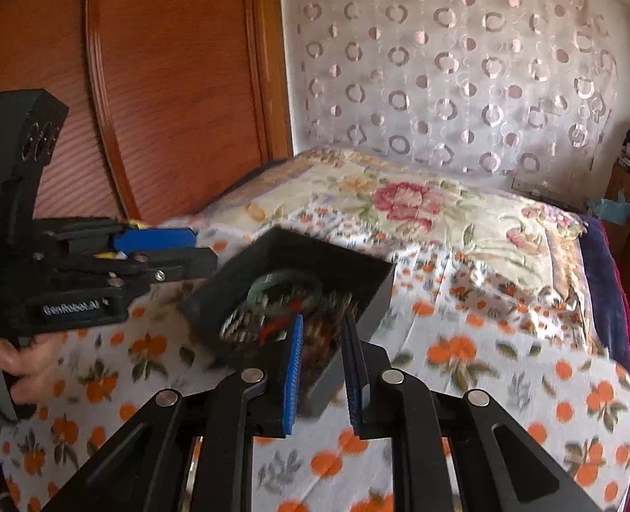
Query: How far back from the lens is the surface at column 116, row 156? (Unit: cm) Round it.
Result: 66 cm
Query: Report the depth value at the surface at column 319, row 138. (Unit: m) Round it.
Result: 2.12 m
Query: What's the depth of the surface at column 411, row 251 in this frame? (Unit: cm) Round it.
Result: 70 cm
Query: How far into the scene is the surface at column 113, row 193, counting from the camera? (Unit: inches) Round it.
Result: 28 in
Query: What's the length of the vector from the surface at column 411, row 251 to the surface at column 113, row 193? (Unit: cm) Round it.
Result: 93 cm
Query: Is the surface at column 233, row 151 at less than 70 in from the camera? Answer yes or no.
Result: yes
